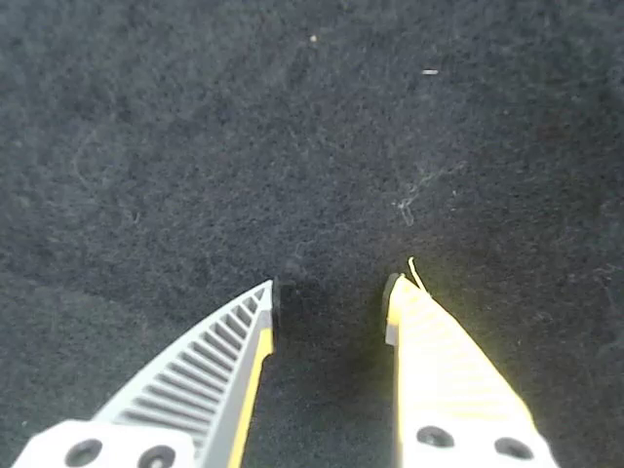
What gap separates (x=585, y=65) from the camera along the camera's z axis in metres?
0.11

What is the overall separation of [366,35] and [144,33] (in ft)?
0.19

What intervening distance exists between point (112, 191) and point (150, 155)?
0.02 meters

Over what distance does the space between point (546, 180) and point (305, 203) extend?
0.07 meters

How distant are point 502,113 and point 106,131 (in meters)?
0.11

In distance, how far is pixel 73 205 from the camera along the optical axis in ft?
0.43

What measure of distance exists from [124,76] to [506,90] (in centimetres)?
10.1

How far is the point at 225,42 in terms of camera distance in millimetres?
115

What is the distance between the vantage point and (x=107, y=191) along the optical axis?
12.9 cm

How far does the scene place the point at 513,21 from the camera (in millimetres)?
110

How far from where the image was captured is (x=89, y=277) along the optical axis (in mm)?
137

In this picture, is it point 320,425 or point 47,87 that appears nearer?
point 47,87

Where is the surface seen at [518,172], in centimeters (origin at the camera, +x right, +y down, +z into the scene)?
(5.7, -1.7, 12.2)

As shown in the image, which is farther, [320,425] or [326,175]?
[320,425]

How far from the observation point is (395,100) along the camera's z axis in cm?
11.6

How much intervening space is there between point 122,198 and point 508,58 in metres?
0.11

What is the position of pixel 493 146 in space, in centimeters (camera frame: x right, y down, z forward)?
(4.9, -2.4, 12.0)

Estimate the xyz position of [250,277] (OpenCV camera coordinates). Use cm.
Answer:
(-1.9, 1.3, 13.6)

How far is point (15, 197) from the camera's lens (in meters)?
0.13

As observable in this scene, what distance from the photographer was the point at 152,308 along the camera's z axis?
0.14 m
